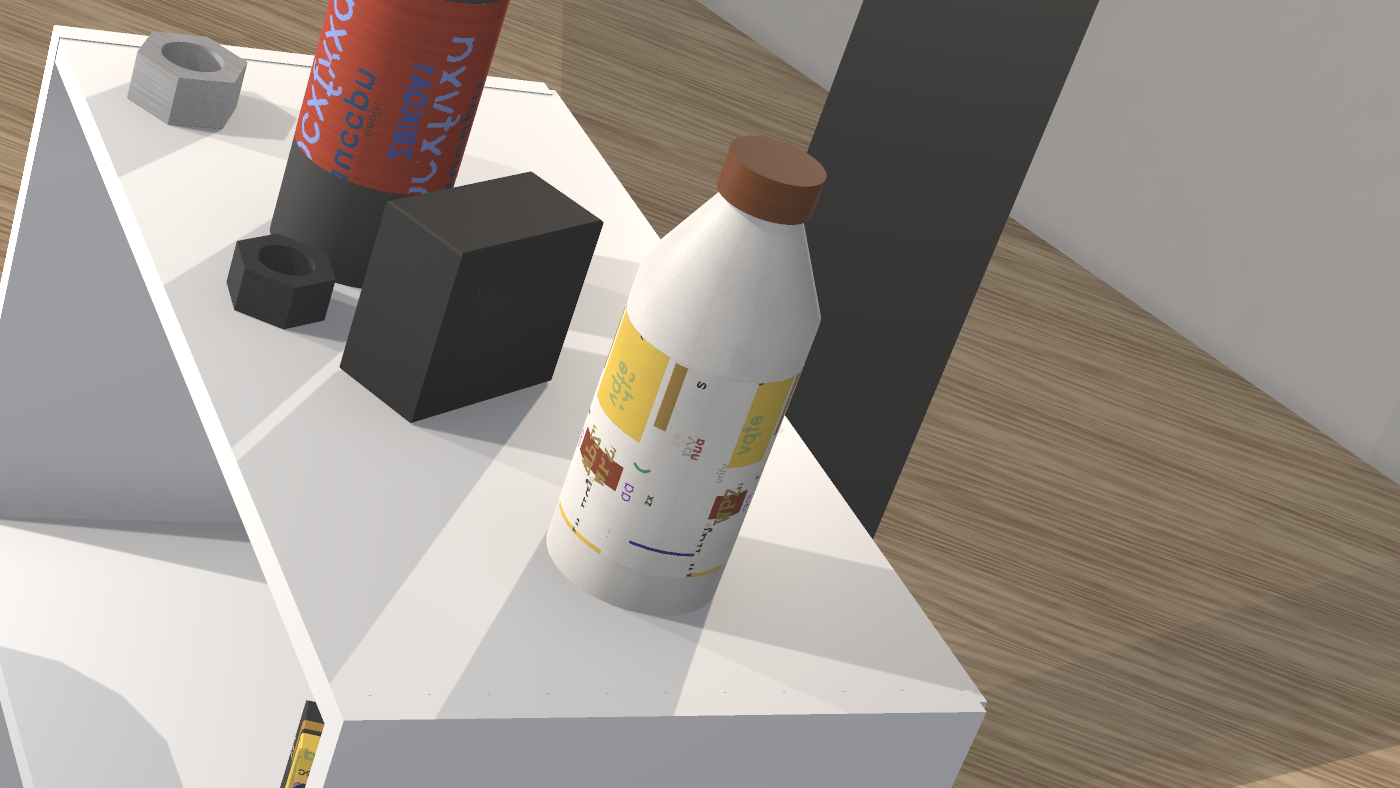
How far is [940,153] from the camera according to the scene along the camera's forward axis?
7.100 feet

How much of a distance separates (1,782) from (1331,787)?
2229 millimetres

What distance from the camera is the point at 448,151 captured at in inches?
35.66

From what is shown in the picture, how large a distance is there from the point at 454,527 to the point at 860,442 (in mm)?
1506

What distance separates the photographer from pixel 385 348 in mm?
852

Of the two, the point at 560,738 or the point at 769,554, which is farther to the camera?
the point at 769,554

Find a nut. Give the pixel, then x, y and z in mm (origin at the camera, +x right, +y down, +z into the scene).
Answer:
[280,281], at (-143, -38, 872)

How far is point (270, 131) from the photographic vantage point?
1005 mm

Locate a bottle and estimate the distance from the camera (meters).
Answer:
(694, 390), 0.761 meters

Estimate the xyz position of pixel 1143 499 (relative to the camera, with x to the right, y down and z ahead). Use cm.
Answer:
(62.7, 14.9, 362.5)

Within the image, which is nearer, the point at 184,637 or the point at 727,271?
the point at 727,271

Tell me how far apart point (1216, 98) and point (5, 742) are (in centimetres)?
311.6

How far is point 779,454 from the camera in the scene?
913 millimetres

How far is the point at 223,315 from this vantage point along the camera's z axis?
875mm

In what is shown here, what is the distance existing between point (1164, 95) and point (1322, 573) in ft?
2.94

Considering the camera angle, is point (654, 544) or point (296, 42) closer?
point (654, 544)

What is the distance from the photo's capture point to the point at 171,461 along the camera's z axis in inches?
45.44

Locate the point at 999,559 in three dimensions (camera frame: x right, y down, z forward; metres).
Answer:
(0.392, 0.217, 3.355)

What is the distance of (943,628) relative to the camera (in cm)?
316.7
